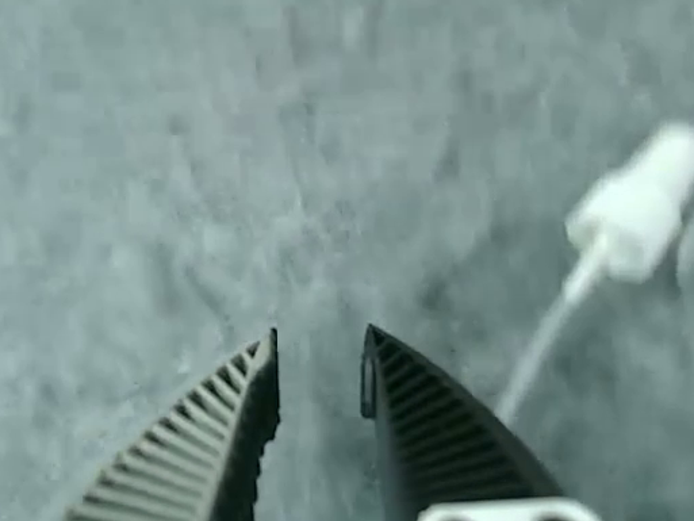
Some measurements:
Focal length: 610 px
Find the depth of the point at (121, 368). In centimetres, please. around 17 centimetres
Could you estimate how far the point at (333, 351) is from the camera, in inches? around 6 inches
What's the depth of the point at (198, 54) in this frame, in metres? around 0.20 metres
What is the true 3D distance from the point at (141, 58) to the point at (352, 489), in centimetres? around 15 centimetres
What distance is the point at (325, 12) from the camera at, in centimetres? around 20 centimetres
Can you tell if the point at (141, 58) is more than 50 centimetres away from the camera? no
